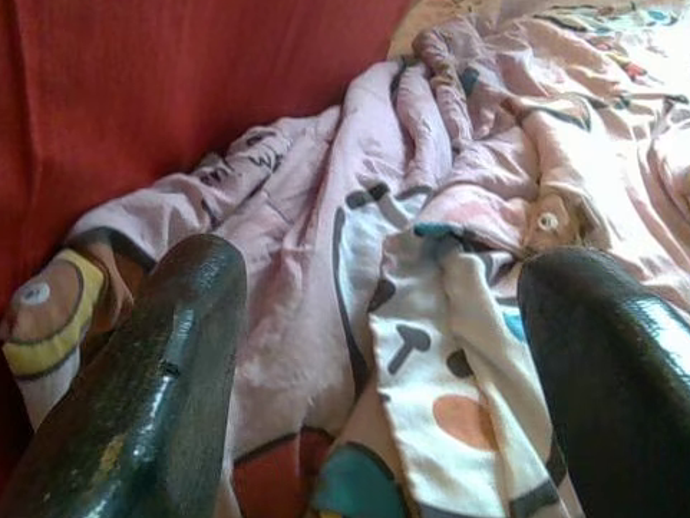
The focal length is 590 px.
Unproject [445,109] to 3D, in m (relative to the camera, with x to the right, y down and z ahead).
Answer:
(0.097, -0.147, 0.565)

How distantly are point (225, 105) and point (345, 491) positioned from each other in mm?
270

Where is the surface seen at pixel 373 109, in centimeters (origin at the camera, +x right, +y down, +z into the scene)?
(2.3, -12.7, 48.8)

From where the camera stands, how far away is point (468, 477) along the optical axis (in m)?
0.26

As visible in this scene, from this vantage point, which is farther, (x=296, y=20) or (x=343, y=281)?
(x=296, y=20)

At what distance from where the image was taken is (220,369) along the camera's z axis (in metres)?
0.08

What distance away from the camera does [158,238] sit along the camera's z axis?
1.039 ft

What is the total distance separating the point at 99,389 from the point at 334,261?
26.8cm

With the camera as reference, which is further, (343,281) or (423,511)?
(343,281)

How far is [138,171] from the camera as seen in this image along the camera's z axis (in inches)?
12.91

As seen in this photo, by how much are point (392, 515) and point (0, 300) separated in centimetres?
19.3

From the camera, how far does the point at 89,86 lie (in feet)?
0.79

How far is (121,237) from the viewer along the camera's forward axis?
0.30 m

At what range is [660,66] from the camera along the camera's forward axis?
28.92 inches

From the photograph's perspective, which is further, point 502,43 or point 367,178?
point 502,43

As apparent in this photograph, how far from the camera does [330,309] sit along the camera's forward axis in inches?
12.24

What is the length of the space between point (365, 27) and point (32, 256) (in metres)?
0.40

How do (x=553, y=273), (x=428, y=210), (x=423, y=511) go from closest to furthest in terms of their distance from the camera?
(x=553, y=273) < (x=423, y=511) < (x=428, y=210)

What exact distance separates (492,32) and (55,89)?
744mm

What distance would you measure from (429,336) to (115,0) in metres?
0.22

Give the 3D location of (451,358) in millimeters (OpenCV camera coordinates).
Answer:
(55, 51, 304)

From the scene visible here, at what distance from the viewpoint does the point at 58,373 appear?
0.26 metres

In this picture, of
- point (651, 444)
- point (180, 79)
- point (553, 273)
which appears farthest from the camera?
point (180, 79)
